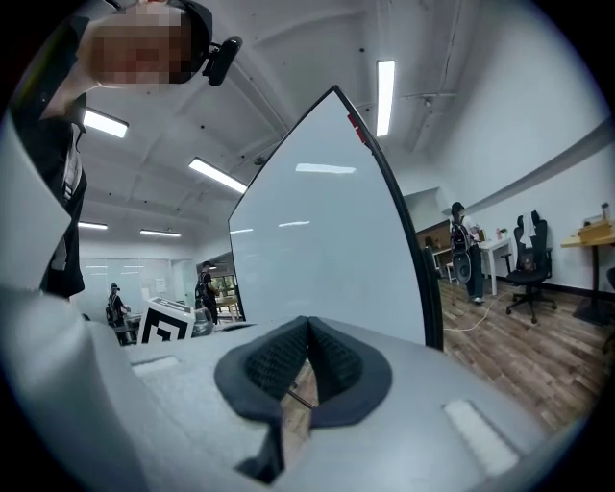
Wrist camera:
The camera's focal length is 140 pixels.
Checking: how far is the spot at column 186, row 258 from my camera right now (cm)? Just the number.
458.8
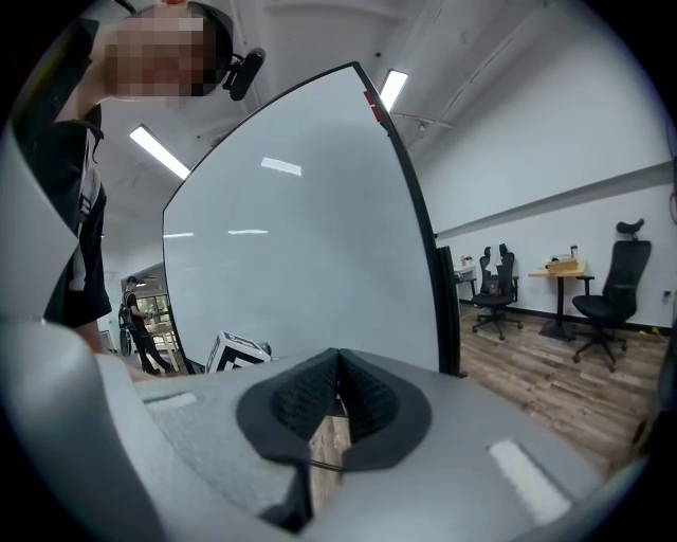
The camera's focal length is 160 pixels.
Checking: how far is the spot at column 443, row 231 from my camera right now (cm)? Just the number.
289.0
